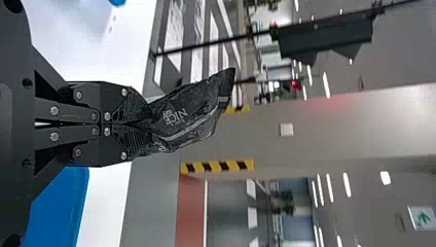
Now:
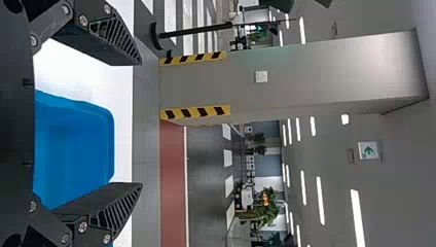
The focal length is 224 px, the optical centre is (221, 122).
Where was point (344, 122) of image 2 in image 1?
[386, 182]
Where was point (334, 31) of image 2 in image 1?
[361, 85]
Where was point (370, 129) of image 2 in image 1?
[420, 190]
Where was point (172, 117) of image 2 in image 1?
[192, 171]
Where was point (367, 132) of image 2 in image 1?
[417, 194]
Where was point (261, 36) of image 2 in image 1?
[285, 92]
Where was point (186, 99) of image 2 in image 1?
[207, 152]
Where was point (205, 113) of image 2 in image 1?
[226, 167]
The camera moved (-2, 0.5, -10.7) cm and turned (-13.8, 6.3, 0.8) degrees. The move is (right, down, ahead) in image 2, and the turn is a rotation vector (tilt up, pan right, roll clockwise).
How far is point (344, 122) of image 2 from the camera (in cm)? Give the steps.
In image 1: (386, 182)
Lens distortion: small
Without the rotation = (386, 182) rotated by (13.8, -6.3, -0.8) degrees = (347, 123)
Parallax in x = 347 − 344 = 3 px, too small to triangulate
Depth ≈ 409.2 cm
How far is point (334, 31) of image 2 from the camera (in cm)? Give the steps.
In image 1: (361, 85)
Lens distortion: small
Without the rotation = (361, 85) rotated by (13.8, -6.3, -0.8) degrees = (336, 28)
Parallax in y = 28 − 31 = -3 px, too small to triangulate
Depth ≈ 424.4 cm
